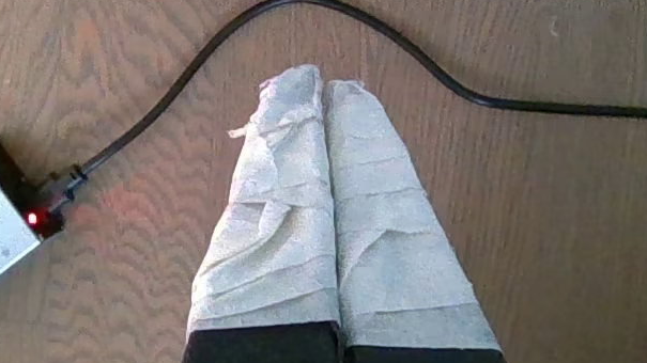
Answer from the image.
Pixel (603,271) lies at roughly 57.7 cm from the camera.
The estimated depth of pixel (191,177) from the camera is 55.1 cm.
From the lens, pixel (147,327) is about 56.7 cm away.
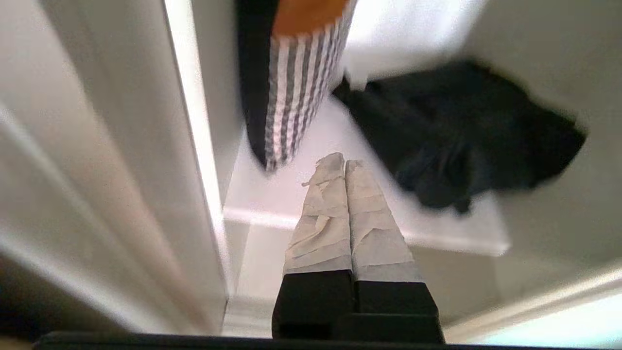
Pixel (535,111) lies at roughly 53.2 cm from the camera.
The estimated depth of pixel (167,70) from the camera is 29.2 cm.
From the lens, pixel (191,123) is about 35.6 cm away.
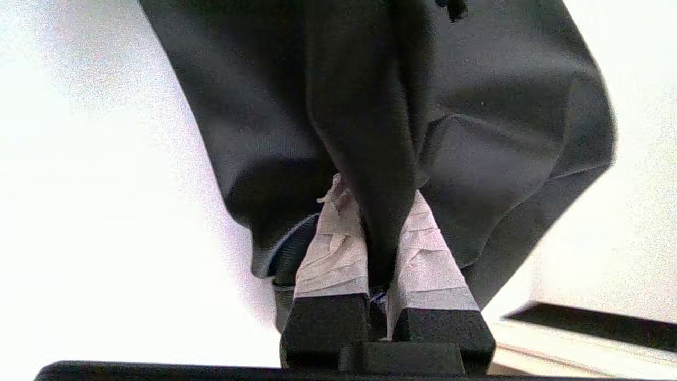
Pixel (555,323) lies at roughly 44.7 cm from the camera.
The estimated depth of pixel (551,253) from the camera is 47.8 cm.
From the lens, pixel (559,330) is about 43.5 cm away.
